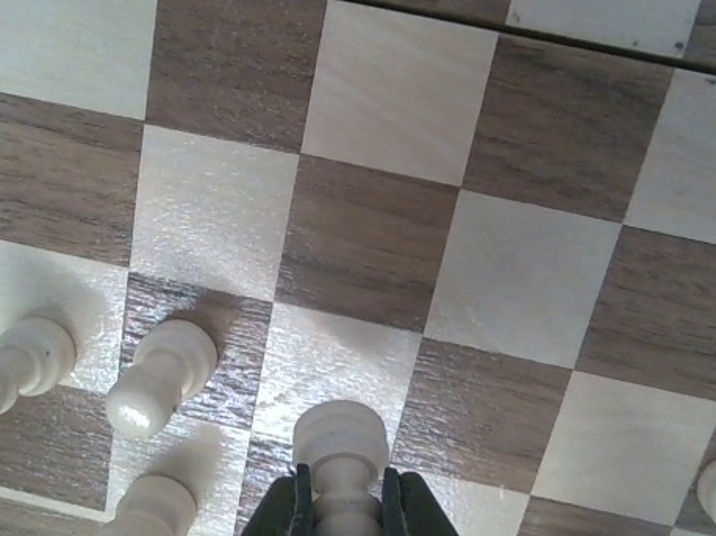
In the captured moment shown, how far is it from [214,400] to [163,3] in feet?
0.26

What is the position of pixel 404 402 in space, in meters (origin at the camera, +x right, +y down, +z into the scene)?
(0.009, 0.028, 0.126)

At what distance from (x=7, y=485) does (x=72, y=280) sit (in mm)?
55

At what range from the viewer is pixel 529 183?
115 mm

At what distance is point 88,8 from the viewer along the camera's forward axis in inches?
4.40

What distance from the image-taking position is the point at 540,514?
0.13 m

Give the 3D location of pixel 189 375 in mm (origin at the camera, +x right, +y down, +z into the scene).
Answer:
(-32, 21, 116)

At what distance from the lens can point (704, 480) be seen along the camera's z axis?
0.410ft

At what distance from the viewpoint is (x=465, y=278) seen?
0.12m

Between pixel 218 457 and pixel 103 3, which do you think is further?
pixel 218 457

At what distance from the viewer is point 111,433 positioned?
132mm

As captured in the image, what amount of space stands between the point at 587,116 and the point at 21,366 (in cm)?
11.5

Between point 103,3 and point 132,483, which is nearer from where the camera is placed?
point 103,3

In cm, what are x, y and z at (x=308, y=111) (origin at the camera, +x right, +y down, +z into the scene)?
(-0.9, -2.9, 11.4)

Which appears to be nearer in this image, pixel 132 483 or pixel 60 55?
pixel 60 55

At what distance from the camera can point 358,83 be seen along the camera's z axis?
0.368 ft

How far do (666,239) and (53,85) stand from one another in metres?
0.12

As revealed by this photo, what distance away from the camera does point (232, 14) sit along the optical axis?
0.11 meters

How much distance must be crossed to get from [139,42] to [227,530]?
0.345 feet

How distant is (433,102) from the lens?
112 millimetres

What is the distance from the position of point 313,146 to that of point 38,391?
7.5 cm
